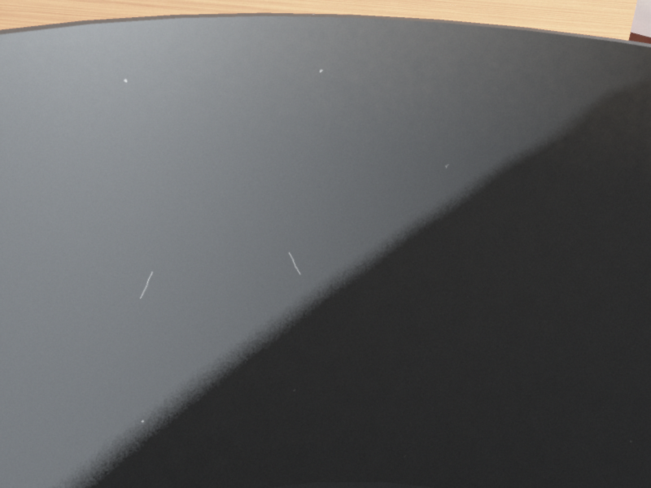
[request] If you measured from the camera, would point column 6, row 467 or point column 597, row 459 be closer?
[reply] point column 6, row 467
[request] Depth-wise, point column 190, row 77 or point column 333, row 371: which comes first?
[reply] point column 190, row 77
[request] Estimate depth: point column 312, row 246. Use cm.
[reply] ~19.6 centimeters
[request] Estimate the camera's range to point column 457, row 109. Use cm.
[reply] ~18.6 centimeters
